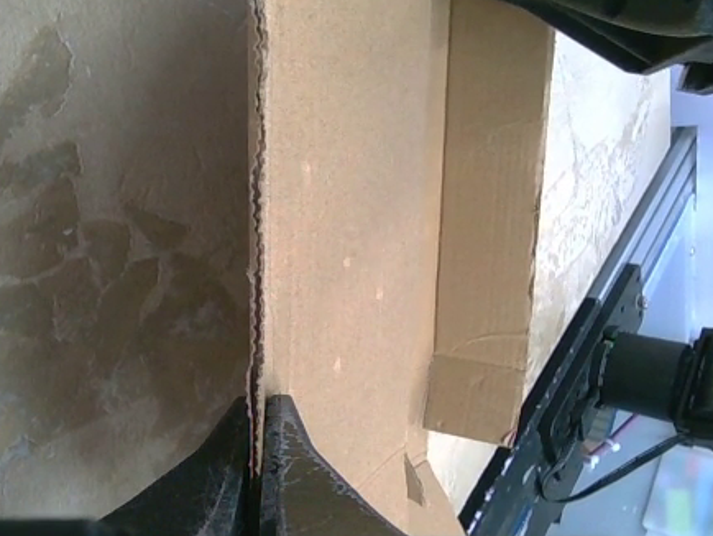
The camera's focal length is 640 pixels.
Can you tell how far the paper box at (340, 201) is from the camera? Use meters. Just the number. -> 0.196
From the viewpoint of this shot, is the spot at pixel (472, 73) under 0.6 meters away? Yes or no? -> Yes
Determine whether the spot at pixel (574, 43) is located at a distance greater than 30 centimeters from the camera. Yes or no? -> Yes
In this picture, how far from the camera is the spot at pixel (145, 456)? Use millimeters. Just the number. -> 200
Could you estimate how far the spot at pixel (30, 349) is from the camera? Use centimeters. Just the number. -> 16.5
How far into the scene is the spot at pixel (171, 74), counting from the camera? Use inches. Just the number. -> 7.5
